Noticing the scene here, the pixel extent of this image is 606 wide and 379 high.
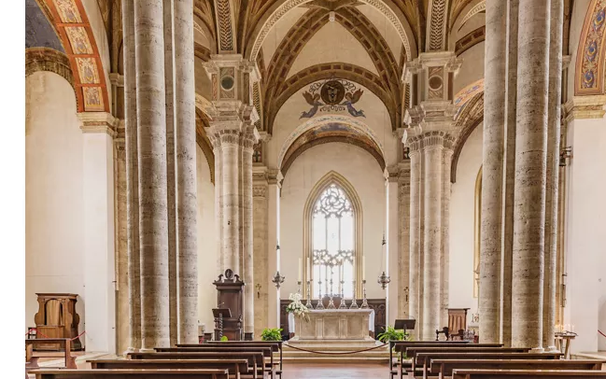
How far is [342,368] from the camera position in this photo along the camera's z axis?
15.3 m

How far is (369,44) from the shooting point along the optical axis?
2332cm

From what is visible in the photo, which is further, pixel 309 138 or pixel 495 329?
pixel 309 138

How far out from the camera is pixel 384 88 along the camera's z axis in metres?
25.1

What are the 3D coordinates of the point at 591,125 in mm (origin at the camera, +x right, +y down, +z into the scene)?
(6969, -1545, 14485)

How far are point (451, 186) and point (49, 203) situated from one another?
1725 centimetres

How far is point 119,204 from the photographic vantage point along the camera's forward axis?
16.9m

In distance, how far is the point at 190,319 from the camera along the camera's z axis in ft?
33.9

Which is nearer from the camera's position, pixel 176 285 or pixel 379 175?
pixel 176 285

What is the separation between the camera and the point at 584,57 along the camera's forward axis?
14.4 m

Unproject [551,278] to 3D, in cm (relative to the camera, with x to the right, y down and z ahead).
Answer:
(364, 131, 883)

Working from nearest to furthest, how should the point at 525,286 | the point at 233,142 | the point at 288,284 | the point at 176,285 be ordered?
the point at 525,286
the point at 176,285
the point at 233,142
the point at 288,284

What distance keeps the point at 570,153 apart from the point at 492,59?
614cm

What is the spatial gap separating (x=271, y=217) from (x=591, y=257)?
15.7 metres

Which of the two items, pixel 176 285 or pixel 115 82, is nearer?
pixel 176 285

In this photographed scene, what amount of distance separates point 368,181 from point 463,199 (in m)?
7.10

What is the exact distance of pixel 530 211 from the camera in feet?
27.7

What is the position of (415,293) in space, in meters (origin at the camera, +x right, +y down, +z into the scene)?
(3.48, 3.24, 18.92)

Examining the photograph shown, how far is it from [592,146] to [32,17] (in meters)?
14.8

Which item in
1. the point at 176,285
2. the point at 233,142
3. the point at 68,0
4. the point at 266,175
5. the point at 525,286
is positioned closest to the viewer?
the point at 525,286

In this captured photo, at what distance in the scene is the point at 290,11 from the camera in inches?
867

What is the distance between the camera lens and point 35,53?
17.6 metres

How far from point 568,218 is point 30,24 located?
49.0ft
